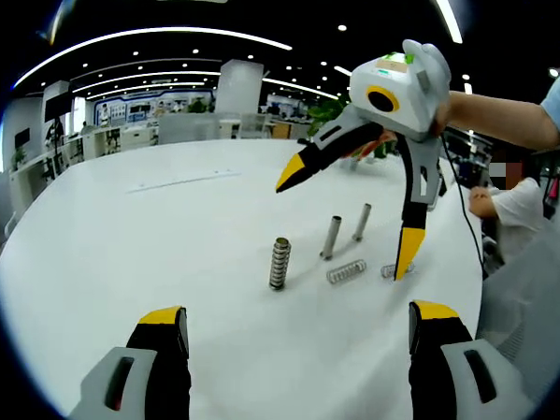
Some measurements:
Camera-to-spot at (346, 303) range?
=> 7.2 inches
The spot at (430, 311) is how far from the spot at (337, 188)?
=> 17.6 inches
Which is the closer of the two, the spot at (181, 79) or the spot at (275, 215)?
=> the spot at (275, 215)
Distance of the spot at (430, 311) from the lens?
=> 2.8 inches
What's the camera depth reading for the spot at (224, 220)?
=> 12.0 inches
Going by depth from the camera, is the spot at (337, 188) the nearer one relative to the spot at (320, 384)?
=> no
